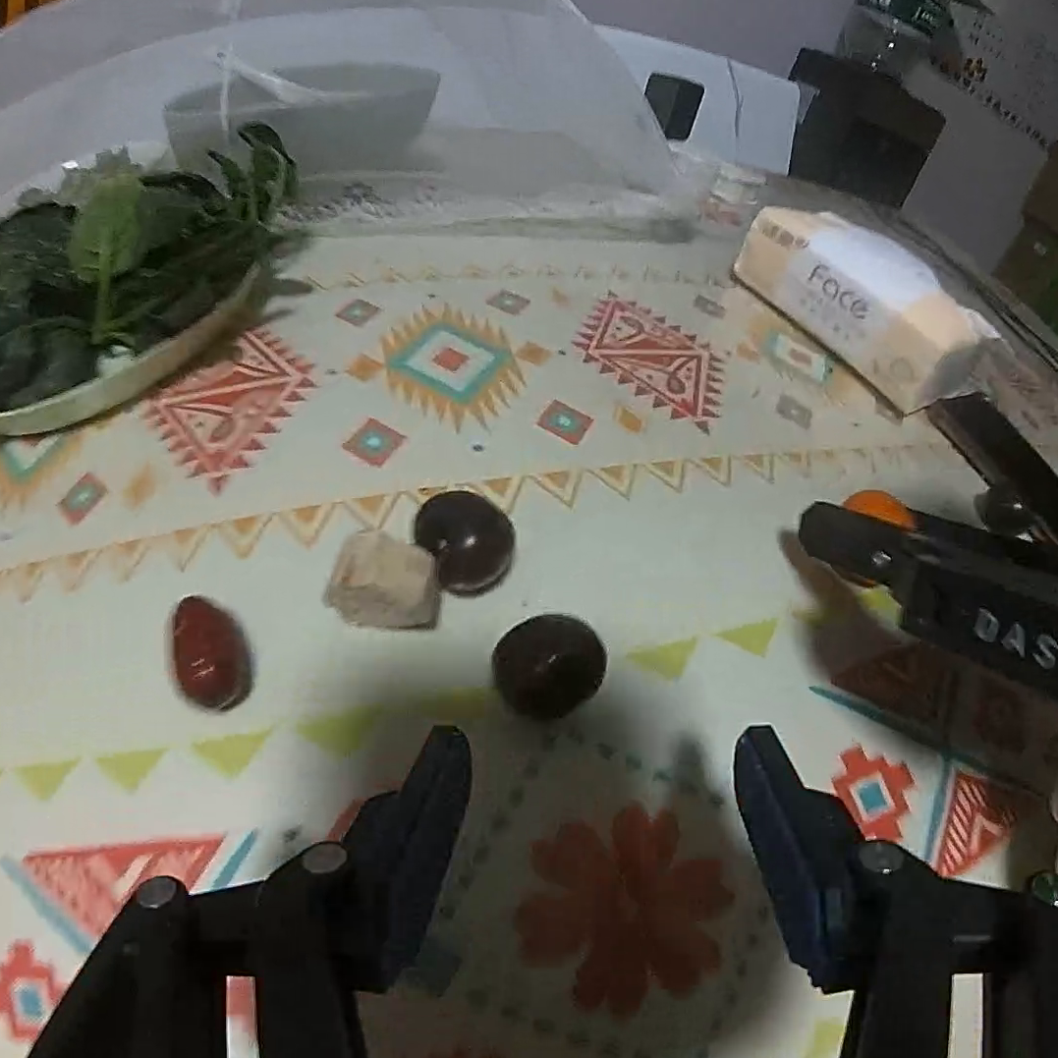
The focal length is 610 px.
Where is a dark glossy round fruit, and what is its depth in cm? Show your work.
Position in the image: (547, 663)
Edge pixels: (503, 699), (594, 631)
Size in the image = √((594 − 503)² + (699 − 631)²) = 114 px
True size ≈ 2.7 cm
Distance from the camera = focal length × true size ÷ size in the image = 610 × 2.7 ÷ 114 = 14.4 cm
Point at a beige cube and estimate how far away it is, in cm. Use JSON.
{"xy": [383, 579], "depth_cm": 13.5}
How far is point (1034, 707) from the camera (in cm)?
19.8
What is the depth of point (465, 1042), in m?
0.103
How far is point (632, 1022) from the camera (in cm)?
11.3
